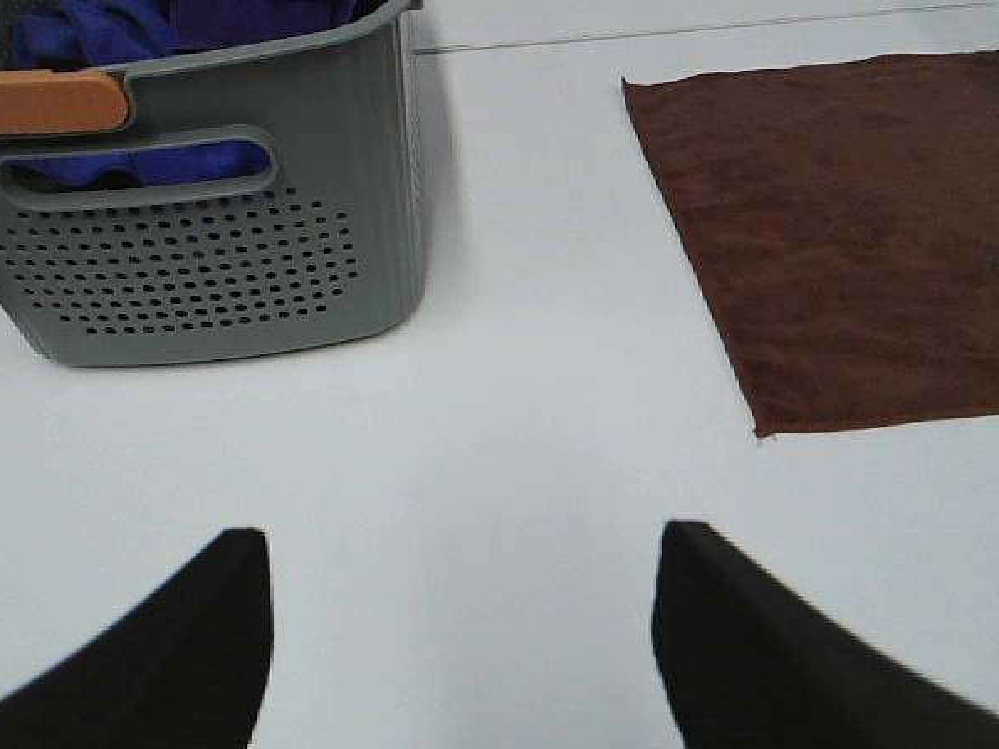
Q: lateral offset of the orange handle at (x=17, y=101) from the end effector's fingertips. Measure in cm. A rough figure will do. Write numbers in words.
seventeen centimetres to the left
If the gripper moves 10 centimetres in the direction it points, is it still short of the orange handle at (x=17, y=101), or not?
yes
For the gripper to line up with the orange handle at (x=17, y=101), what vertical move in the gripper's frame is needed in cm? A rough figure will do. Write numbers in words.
five centimetres up
